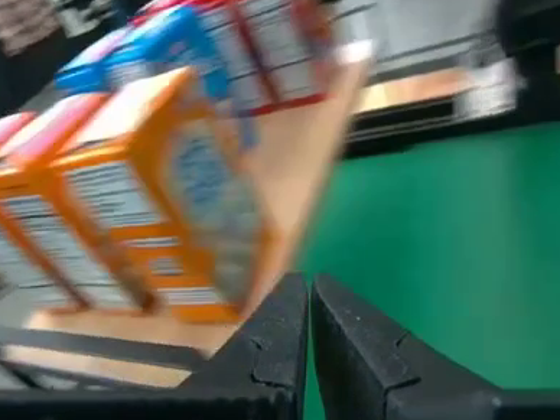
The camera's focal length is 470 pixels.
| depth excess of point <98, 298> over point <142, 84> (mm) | 55 |
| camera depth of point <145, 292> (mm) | 290 |
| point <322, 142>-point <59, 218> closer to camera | point <59, 218> |
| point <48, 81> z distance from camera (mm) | 5111 |
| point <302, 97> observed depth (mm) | 426 |
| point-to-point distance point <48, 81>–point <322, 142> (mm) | 5588 |
